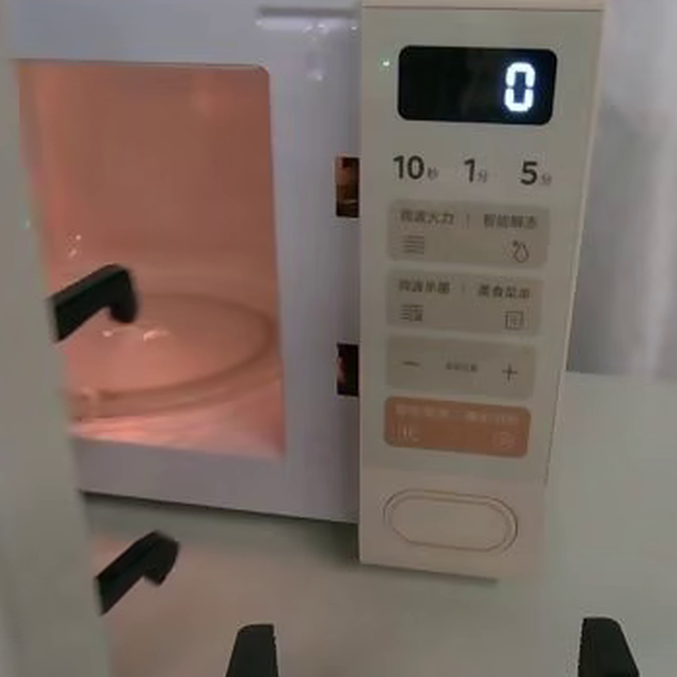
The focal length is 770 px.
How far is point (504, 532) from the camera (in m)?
0.327
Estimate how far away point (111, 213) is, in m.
0.630
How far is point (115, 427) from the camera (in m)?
0.390
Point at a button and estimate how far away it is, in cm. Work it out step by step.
Pixel: (450, 522)
Opposite edges: (383, 513), (517, 528)
Size in pixels = √((517 - 383)² + (528 - 513)²) = 135 px
True size ≈ 5.7 cm
Depth = focal length · true size / size in pixels = 770 · 5.7 / 135 = 32.5 cm
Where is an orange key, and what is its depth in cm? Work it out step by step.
Pixel: (454, 428)
Opposite edges: (386, 420), (527, 434)
Size in pixels = √((527 - 386)² + (434 - 420)²) = 142 px
True size ≈ 5.7 cm
Depth = focal length · true size / size in pixels = 770 · 5.7 / 142 = 30.9 cm
